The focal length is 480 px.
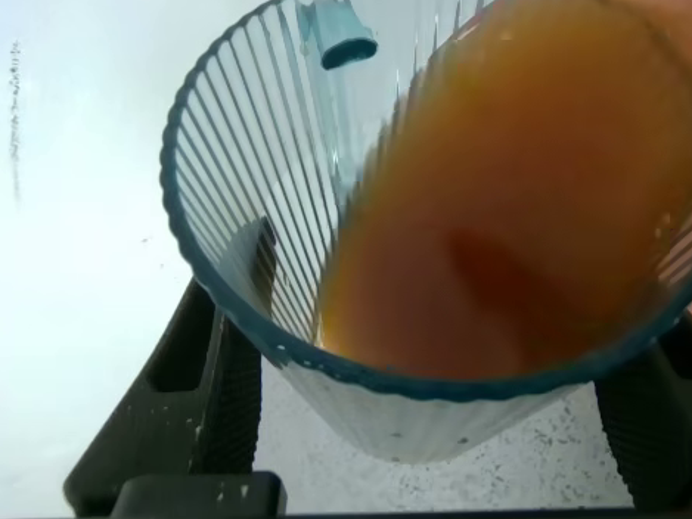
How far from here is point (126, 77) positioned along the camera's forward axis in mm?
233

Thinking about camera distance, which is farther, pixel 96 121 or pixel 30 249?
pixel 30 249

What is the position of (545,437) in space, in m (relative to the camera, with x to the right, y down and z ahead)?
(0.105, 0.094, 0.244)

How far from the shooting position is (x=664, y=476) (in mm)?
74

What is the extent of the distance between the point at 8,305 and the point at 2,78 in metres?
0.200

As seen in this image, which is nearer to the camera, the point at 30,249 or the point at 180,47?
the point at 180,47

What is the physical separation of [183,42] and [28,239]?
6.80 inches

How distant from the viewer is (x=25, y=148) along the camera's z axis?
252mm

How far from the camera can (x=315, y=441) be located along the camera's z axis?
0.463 meters

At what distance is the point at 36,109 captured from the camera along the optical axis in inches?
9.28

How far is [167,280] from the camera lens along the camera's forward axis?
0.378m

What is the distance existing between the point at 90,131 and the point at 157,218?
0.079m

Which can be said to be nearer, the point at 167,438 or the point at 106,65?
the point at 167,438

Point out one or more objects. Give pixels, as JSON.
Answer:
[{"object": "cup", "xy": [446, 199]}]

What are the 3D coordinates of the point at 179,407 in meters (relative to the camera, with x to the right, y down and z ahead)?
(-0.026, 0.023, 0.075)

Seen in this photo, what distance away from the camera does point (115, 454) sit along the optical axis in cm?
6.9

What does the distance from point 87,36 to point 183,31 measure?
4.0 cm

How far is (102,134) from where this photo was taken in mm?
257
